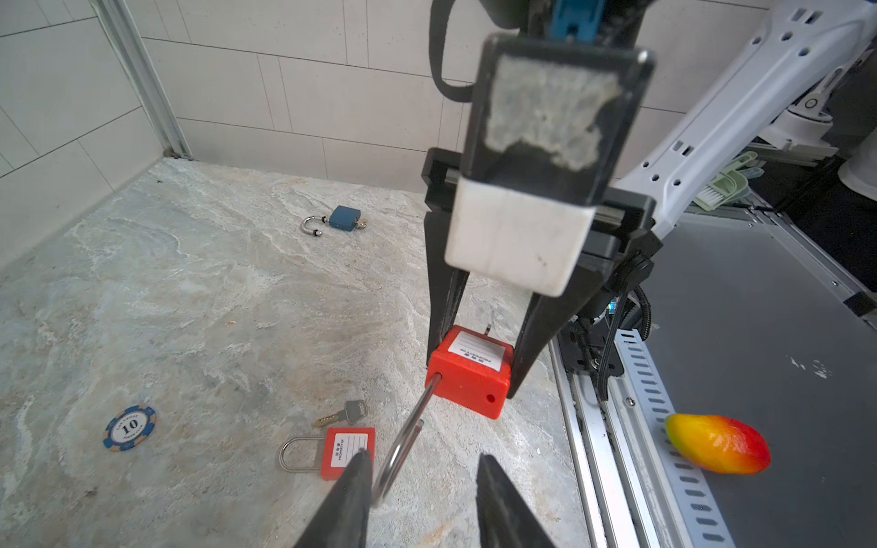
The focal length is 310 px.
How far do I need to slide sideways to line up with the key? Answer in a sentence. Answer: Lining my fingers up with the key takes a sideways move of 0.069 m left.
Distance from the jaw tips to the blue poker chip along the approach axis? Answer in a sentence. Answer: In the pointing direction, the distance still to close between the jaws and the blue poker chip is 0.148 m.
How far should I advance the hand so its fingertips are level with the mango toy? Answer in a sentence. Answer: The axial distance from the jaws to the mango toy is 0.136 m.
In which lateral direction, left or right, does the mango toy sit relative to the gripper? Answer in a sentence. Answer: The lateral correction needed for the mango toy is to the right.
how much do we shift the wrist sideways to center the fingers on the blue poker chip
Answer in a sentence. Answer: To be in line with the blue poker chip, the fingertips should slide 0.278 m left.
